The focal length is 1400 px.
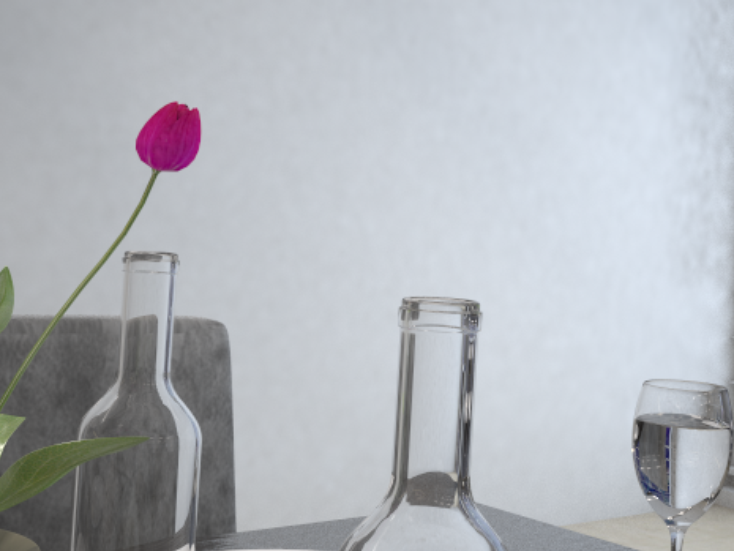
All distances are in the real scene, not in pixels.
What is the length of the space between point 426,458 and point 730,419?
38 cm

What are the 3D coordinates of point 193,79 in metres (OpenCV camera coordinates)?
(-0.38, -0.43, 3.09)

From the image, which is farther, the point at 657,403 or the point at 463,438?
the point at 657,403

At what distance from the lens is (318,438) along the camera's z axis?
3.37m

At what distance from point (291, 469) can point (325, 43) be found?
1.01 m

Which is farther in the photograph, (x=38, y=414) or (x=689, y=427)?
(x=38, y=414)

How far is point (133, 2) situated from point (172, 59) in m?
0.15

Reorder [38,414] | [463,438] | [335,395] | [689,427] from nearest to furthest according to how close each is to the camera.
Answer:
[463,438], [689,427], [38,414], [335,395]

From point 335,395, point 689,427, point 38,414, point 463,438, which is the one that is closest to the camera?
point 463,438

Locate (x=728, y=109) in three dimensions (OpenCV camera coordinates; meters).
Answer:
(1.12, -0.51, 4.25)

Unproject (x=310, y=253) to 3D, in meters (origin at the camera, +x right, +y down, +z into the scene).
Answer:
(-0.13, -0.05, 3.32)

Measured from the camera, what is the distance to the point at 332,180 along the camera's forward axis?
334cm

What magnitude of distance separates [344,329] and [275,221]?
33cm

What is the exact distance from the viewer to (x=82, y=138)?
294 centimetres

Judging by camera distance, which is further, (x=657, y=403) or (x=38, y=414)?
(x=38, y=414)

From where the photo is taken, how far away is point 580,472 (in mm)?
3944

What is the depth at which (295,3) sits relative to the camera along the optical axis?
3235mm

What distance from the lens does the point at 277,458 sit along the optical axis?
331cm

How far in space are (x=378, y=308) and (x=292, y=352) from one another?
0.27m

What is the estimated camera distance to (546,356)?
3.83 metres

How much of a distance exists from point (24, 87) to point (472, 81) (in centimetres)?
122

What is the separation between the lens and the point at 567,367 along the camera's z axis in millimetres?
3884

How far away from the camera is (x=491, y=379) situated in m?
3.71
